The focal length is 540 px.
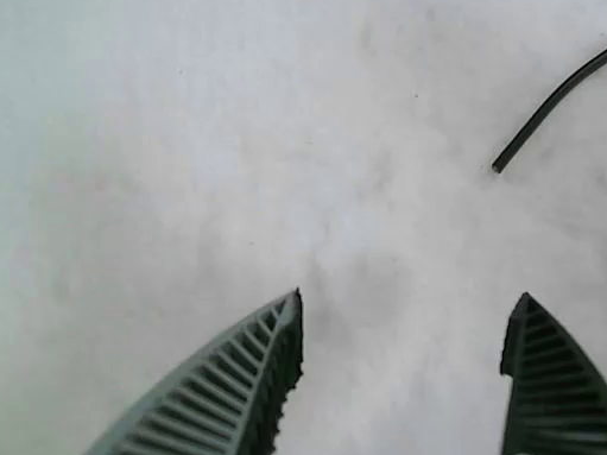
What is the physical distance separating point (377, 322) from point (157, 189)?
80mm

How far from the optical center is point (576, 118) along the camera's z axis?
0.151 m

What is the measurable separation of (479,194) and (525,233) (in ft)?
0.055

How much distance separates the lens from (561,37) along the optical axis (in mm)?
154

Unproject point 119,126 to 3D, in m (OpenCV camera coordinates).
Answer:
(-0.060, -0.033, 0.178)

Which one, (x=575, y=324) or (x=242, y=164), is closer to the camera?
(x=575, y=324)

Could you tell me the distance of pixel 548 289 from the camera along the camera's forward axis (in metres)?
0.148

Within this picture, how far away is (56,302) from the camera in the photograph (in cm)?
17.5

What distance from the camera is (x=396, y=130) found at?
0.161 m

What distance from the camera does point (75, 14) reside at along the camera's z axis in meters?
0.186

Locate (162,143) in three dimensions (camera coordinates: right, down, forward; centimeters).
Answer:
(-4.6, -2.7, 17.5)

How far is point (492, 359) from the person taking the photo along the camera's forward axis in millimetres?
149

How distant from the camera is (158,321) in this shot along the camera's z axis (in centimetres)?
16.8

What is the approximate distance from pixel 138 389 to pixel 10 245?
0.065m

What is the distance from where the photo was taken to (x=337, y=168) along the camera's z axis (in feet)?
0.535

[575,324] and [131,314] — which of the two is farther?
[131,314]

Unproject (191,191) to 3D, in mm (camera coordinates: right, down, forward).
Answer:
(-35, -11, 171)

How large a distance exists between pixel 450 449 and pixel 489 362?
0.084 feet

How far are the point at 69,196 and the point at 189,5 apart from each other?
0.074 m

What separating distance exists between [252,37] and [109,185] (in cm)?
6.7
